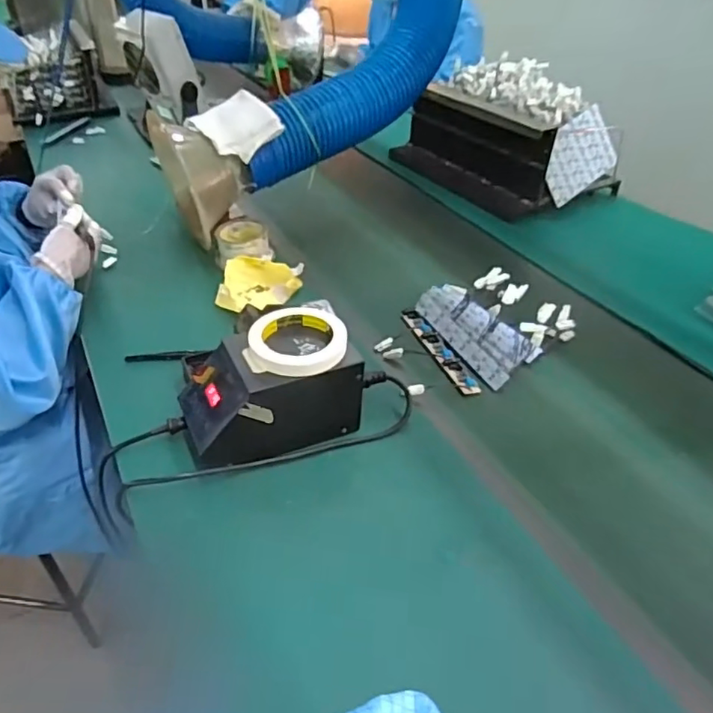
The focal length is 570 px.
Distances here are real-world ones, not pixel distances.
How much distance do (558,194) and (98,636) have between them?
1.30 meters

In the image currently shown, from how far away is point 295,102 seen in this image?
3.277 feet

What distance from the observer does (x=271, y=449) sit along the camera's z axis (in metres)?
0.62

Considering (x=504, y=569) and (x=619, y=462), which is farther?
(x=619, y=462)

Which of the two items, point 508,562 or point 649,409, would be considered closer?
point 508,562

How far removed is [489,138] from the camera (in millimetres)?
1177

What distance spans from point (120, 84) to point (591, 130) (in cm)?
141.6

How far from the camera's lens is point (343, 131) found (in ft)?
3.35

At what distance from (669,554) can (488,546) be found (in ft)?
0.60

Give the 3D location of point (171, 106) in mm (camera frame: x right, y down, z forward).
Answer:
(-448, -582, 1387)

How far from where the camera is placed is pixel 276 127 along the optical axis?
3.033 ft

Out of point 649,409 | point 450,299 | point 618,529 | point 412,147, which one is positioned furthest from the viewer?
point 412,147

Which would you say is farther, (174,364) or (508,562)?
(174,364)

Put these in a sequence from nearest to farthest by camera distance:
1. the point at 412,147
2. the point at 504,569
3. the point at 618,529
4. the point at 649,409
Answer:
the point at 504,569 → the point at 618,529 → the point at 649,409 → the point at 412,147

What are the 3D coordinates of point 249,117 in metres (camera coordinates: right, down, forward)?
(-0.176, -0.370, 0.934)

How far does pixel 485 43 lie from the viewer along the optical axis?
2.01 metres

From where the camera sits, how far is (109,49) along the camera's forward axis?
192.0 centimetres

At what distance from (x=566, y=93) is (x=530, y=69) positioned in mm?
135

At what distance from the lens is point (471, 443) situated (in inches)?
26.02

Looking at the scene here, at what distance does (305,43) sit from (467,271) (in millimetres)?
1136

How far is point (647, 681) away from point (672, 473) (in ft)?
0.85

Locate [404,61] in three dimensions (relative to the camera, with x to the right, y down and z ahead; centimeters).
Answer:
(7.4, -50.9, 108.6)

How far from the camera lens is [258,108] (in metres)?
0.94
